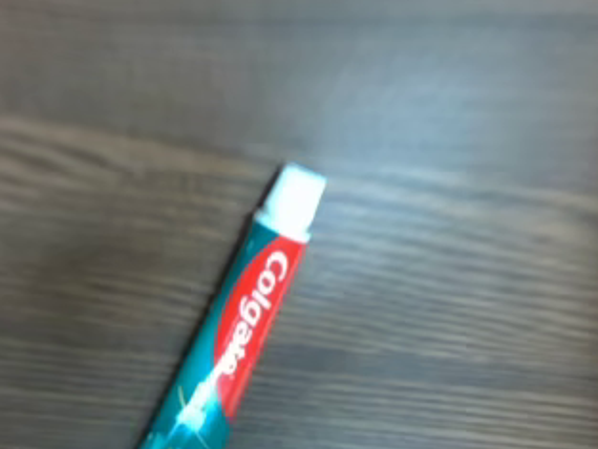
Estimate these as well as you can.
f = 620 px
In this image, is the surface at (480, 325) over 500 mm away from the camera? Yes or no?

No.

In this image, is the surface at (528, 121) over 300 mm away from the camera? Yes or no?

No.

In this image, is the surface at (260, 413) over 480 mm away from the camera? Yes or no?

No.

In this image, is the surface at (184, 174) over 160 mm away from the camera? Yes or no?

Yes.

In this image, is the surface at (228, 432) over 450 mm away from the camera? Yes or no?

No.

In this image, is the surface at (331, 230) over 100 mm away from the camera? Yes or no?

Yes.

